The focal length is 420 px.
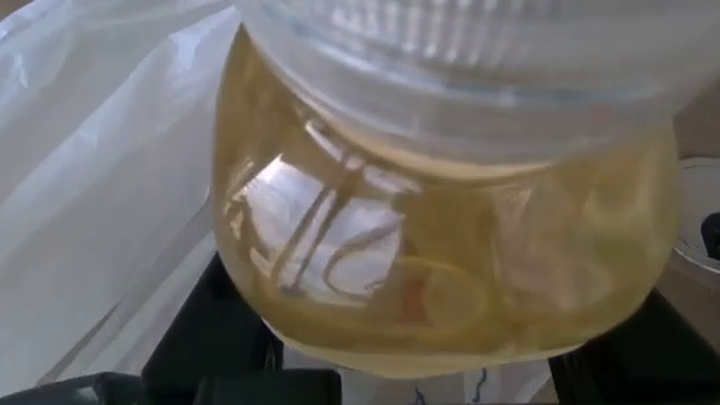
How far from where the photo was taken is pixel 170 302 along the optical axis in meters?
0.198

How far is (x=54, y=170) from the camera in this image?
0.183 metres

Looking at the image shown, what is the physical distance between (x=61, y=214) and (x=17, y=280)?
3.3cm

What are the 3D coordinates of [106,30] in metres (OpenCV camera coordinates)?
(-0.105, -0.071, 0.172)

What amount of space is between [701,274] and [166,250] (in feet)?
0.828

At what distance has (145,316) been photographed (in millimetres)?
194

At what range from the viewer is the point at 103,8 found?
0.557 feet

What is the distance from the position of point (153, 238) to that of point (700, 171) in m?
0.283

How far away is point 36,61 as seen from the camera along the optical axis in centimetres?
16.3

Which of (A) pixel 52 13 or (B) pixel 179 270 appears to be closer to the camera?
(A) pixel 52 13

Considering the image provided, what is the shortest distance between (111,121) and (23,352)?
107 millimetres

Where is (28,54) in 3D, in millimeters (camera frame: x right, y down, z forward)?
(-129, -58, 162)

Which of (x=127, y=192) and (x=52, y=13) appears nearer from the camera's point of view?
(x=52, y=13)

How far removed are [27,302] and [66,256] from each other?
0.079 ft

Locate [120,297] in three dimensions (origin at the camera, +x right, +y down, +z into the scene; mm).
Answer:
(-112, 44, 198)

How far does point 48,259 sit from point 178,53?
11.0cm

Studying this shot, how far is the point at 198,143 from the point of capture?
0.215m

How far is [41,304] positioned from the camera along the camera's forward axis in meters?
0.188

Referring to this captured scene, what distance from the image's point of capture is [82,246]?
0.195 meters

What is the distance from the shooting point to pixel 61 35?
16.5 cm
